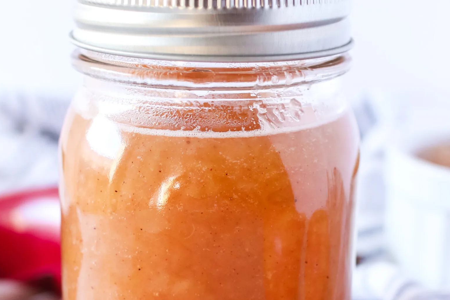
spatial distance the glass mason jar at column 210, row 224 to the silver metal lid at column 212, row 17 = 52 mm
